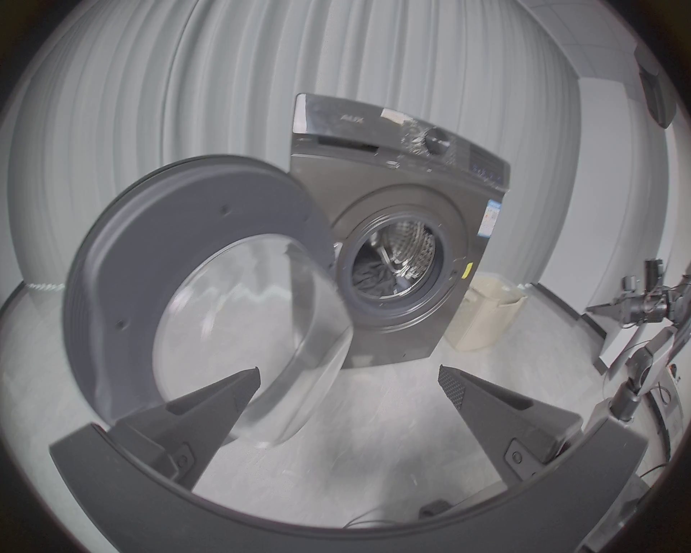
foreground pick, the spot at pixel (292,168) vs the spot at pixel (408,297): the spot at pixel (292,168)
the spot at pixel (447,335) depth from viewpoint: 90.7 cm
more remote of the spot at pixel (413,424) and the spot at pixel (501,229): the spot at pixel (501,229)
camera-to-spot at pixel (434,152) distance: 33.2 cm
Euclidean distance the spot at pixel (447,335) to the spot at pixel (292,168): 102.5 cm
